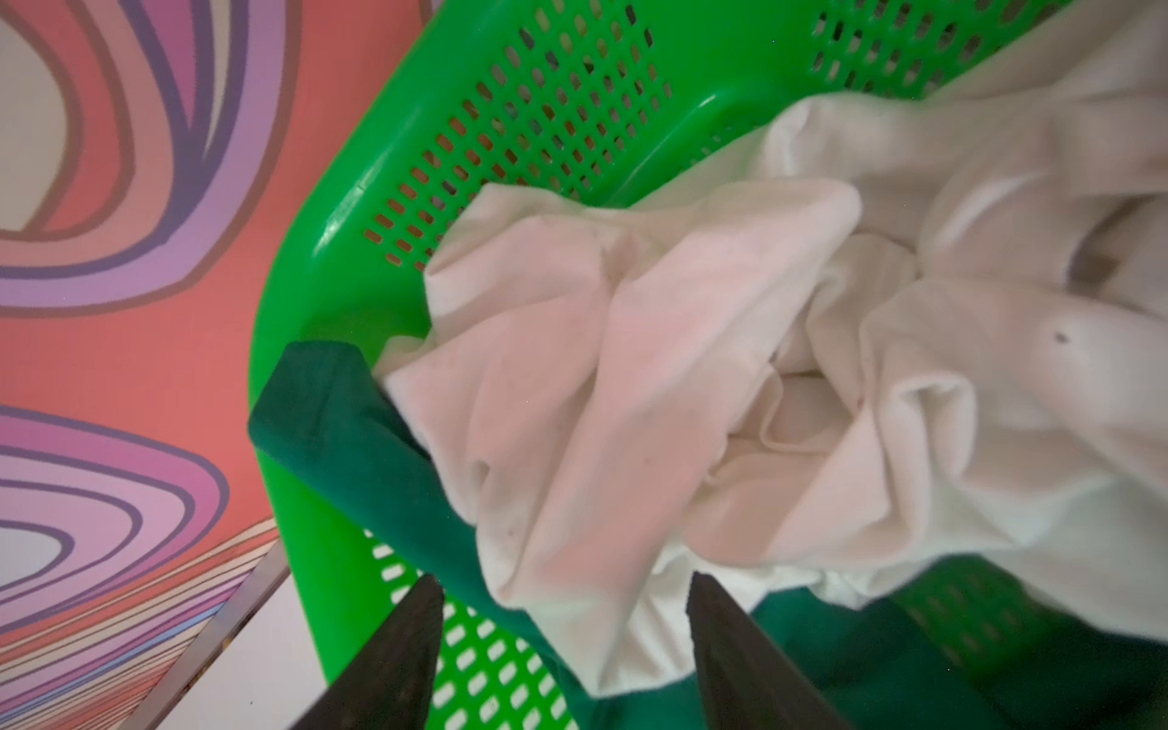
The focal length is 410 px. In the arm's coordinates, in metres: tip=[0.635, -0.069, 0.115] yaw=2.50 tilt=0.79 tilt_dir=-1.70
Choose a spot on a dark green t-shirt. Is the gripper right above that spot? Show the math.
Dark green t-shirt: at (353, 429)
Spot straight below the gripper: (582, 578)
Error right in the picture ~ -0.072 m
Error up in the picture ~ 0.038 m
Picture right, in the arm's axes = (cos(yaw), sin(yaw)) = (cos(2.50), sin(2.50)) = (-0.801, 0.598)
Picture up, in the arm's axes = (-sin(yaw), cos(yaw)) = (-0.598, -0.801)
Move = error right * picture right + error up * picture up = -0.072 * (-0.801, 0.598) + 0.038 * (-0.598, -0.801) = (0.035, -0.073) m
Goal = tip + move = (0.635, -0.069) + (0.035, -0.073) = (0.670, -0.142) m
Distance to move = sqrt(0.035**2 + (-0.073)**2) = 0.081 m
Lined up (within 0.02 m)? 0.081 >= 0.02, so no
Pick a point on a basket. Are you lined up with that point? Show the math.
Basket: at (537, 94)
Spot straight below the gripper: (582, 578)
Error right in the picture ~ -0.019 m
Error up in the picture ~ 0.154 m
Picture right, in the arm's axes = (cos(yaw), sin(yaw)) = (cos(2.50), sin(2.50)) = (-0.801, 0.598)
Picture up, in the arm's axes = (-sin(yaw), cos(yaw)) = (-0.598, -0.801)
Move = error right * picture right + error up * picture up = -0.019 * (-0.801, 0.598) + 0.154 * (-0.598, -0.801) = (-0.077, -0.135) m
Goal = tip + move = (0.635, -0.069) + (-0.077, -0.135) = (0.558, -0.204) m
Distance to move = sqrt((-0.077)**2 + (-0.135)**2) = 0.155 m
Lined up (within 0.02 m)? 0.155 >= 0.02, so no
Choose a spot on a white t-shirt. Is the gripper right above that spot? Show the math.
White t-shirt: at (631, 354)
Spot straight below the gripper: (582, 578)
Error right in the picture ~ 0.016 m
Error up in the picture ~ 0.056 m
Picture right, in the arm's axes = (cos(yaw), sin(yaw)) = (cos(2.50), sin(2.50)) = (-0.801, 0.598)
Picture up, in the arm's axes = (-sin(yaw), cos(yaw)) = (-0.598, -0.801)
Move = error right * picture right + error up * picture up = 0.016 * (-0.801, 0.598) + 0.056 * (-0.598, -0.801) = (-0.046, -0.035) m
Goal = tip + move = (0.635, -0.069) + (-0.046, -0.035) = (0.589, -0.104) m
Distance to move = sqrt((-0.046)**2 + (-0.035)**2) = 0.058 m
Lined up (within 0.02 m)? 0.058 >= 0.02, so no
